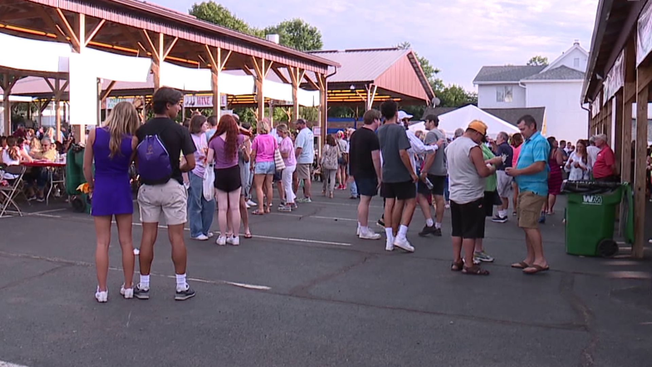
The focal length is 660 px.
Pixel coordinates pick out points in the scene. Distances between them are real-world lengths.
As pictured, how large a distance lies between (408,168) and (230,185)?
2.32 m

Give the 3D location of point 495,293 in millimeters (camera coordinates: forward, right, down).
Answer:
(6504, 1680, 1085)

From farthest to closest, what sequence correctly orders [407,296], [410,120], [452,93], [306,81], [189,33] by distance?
[452,93], [410,120], [306,81], [189,33], [407,296]

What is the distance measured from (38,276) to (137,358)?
297cm

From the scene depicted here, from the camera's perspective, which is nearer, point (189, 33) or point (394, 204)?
point (394, 204)

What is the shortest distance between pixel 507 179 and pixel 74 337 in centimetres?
923

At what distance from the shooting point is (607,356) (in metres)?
4.61

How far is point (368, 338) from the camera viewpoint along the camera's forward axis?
4.96 m

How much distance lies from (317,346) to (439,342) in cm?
92

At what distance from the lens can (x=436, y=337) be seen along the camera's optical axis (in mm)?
5012

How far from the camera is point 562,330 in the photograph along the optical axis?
526 cm

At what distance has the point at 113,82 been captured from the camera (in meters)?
24.1

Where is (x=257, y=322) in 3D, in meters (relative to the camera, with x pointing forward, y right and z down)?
(5.30, -0.55, 1.13)

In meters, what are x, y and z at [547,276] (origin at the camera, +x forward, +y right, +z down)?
(7.33, 2.48, 1.04)

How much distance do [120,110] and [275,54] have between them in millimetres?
15466

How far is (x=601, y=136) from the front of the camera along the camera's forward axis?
37.1 ft

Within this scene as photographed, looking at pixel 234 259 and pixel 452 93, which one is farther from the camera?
pixel 452 93

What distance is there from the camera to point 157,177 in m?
5.66

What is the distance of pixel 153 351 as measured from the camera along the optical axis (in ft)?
15.0

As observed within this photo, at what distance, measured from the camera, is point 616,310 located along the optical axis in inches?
233

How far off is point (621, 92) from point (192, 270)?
853cm

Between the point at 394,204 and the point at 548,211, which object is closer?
the point at 394,204

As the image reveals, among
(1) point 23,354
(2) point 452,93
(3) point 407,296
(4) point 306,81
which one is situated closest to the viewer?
(1) point 23,354
